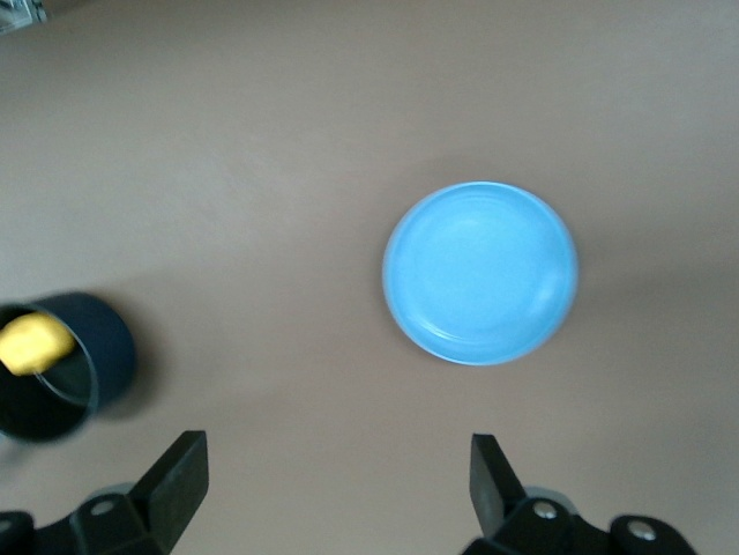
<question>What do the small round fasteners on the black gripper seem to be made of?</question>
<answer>Shiny metal</answer>
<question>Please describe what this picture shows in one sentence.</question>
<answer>A blue plate sits on a plain pale surface, with a dark container holding something yellow at the left and two black gripper fingers at the bottom edge.</answer>
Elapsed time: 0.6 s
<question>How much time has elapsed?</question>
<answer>The elapsed time is 0.6 seconds.</answer>
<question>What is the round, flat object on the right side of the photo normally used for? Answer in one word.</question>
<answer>Serving</answer>
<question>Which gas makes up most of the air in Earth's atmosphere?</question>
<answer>Nitrogen makes up most of the air in Earth's atmosphere.</answer>
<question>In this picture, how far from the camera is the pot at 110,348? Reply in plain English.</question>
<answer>51.7 centimeters or so.</answer>
